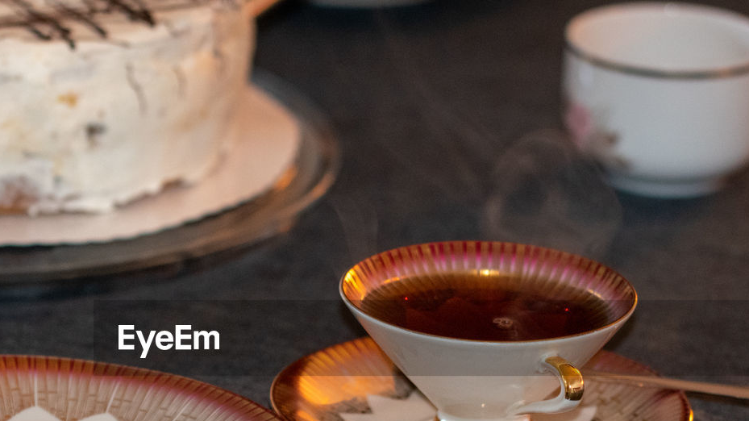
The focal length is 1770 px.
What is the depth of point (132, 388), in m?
0.642
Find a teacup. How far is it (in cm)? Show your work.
Position in the image: (488, 335)
Edge pixels: (348, 307), (598, 349)
Apparent size = sqrt((598 - 348)**2 + (349 - 307)**2) = 254 px
Physical size ~ 8.8 cm
Distance = focal length * physical size / apparent size = 1770 * 8.8 / 254 = 61.3 cm
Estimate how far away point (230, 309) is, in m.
0.809
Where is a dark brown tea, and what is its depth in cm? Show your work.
Position in the image: (487, 309)
Edge pixels: (363, 302), (619, 317)
Apparent size = sqrt((619 - 363)**2 + (317 - 302)**2) = 256 px
Physical size ~ 9.0 cm
Distance = focal length * physical size / apparent size = 1770 * 9.0 / 256 = 62.2 cm
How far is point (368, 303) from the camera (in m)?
0.617
